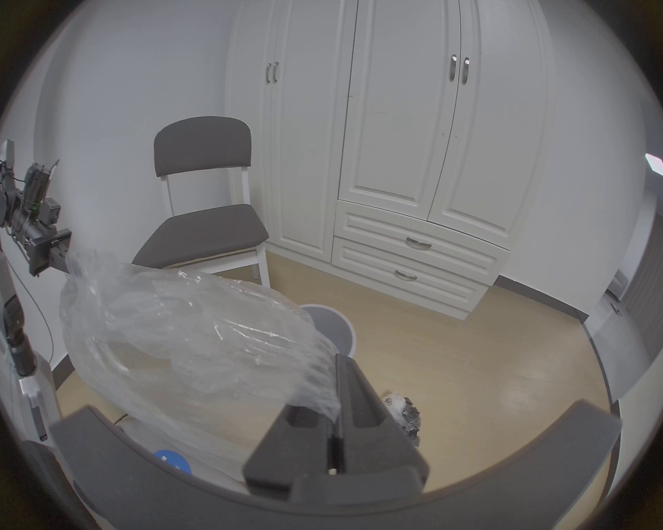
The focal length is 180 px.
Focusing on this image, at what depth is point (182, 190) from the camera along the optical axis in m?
0.914

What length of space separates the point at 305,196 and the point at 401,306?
0.745 meters

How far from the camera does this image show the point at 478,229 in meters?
0.580

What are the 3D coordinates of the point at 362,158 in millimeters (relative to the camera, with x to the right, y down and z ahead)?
(123, -434, 655)

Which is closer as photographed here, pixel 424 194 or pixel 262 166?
pixel 424 194

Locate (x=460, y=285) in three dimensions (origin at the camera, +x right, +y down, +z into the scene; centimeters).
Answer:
(60.0, 9.3, 72.4)

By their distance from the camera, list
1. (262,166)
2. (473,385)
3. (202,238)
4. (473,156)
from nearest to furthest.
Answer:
(202,238) → (473,156) → (473,385) → (262,166)

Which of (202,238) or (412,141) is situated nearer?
(202,238)

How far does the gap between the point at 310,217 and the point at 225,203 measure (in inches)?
34.31

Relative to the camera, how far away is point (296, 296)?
89.0 centimetres

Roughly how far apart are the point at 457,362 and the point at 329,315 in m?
0.616

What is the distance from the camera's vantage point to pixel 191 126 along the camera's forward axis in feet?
1.449

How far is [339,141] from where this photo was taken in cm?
65.2

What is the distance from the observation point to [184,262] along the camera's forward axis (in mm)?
382

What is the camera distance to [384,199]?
701 millimetres

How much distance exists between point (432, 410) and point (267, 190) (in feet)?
4.149

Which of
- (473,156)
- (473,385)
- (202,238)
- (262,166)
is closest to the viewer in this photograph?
(202,238)

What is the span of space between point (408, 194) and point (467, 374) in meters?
0.792

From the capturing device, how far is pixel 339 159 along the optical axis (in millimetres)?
693

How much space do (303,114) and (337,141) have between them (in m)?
0.211

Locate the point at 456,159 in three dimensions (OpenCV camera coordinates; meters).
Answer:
(0.449, -0.381, 0.505)

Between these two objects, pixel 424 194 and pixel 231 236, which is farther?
pixel 424 194

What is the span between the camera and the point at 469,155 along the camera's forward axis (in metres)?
0.477
